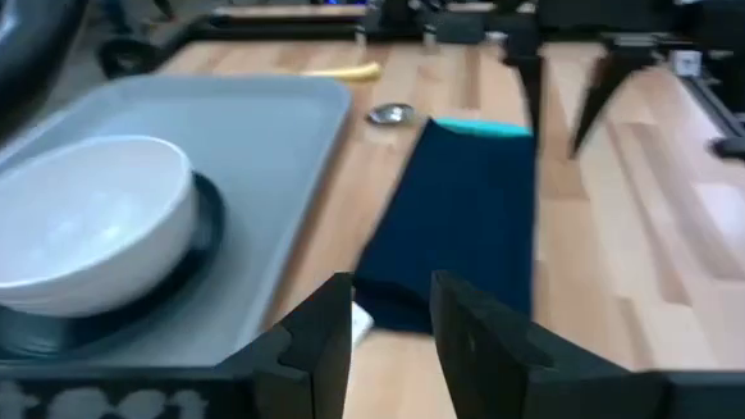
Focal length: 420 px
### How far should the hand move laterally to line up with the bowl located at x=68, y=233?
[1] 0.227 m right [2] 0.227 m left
[2]

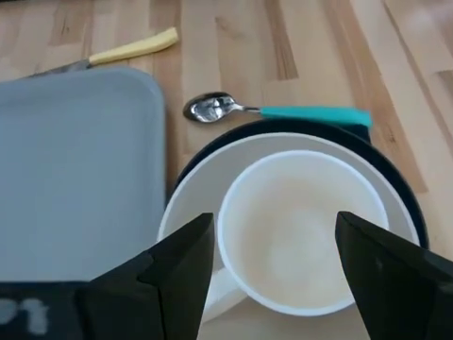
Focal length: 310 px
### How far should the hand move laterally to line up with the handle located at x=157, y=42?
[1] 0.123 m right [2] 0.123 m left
[2]

